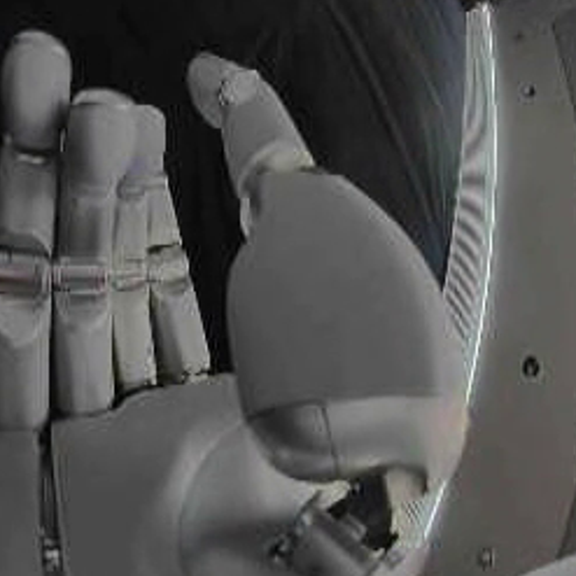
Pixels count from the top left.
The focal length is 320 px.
1. From this vantage point, how far off is the point at x=201, y=145 in meters? Return JSON.
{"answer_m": 0.58}
2. From the camera's viewpoint, is the point at x=472, y=320 closer in than the point at x=204, y=36? Return JSON.
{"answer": false}
3. Is the point at x=271, y=75 more in the foreground than the point at x=404, y=19? Return JSON.
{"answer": true}
4. In this picture, how far from the camera is the point at x=430, y=122 in meters? Return JSON.
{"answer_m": 1.50}
5. Distance from the point at x=427, y=169 to the point at x=271, y=75 in meters? Return JSON.
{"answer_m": 1.06}
6. Check whether the distance from the camera to the point at x=427, y=169 is below 2 m. Return JSON.
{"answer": true}
7. Not the pixel distance, the real one: how far is the point at x=472, y=320 from the point at x=204, y=36 in meters? Return JSON.
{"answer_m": 1.71}
